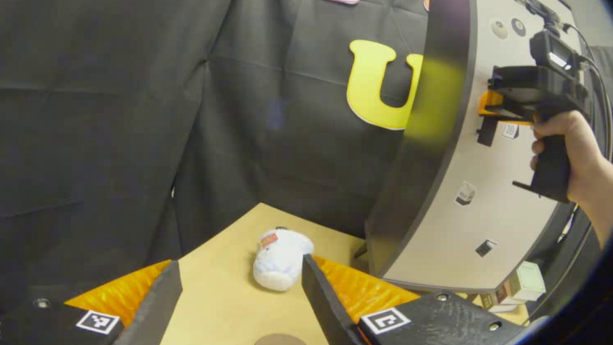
Question: Camera-to-point at (287, 264) range?
Answer: 55.7 cm

Question: Camera-to-point at (31, 208) range?
Answer: 41.0 cm

Question: Camera-to-point at (223, 130) range?
Answer: 97.6 cm

Question: Camera-to-point at (305, 215) range?
Answer: 104.5 cm

Question: Camera-to-point at (103, 229) range?
Answer: 69.5 cm

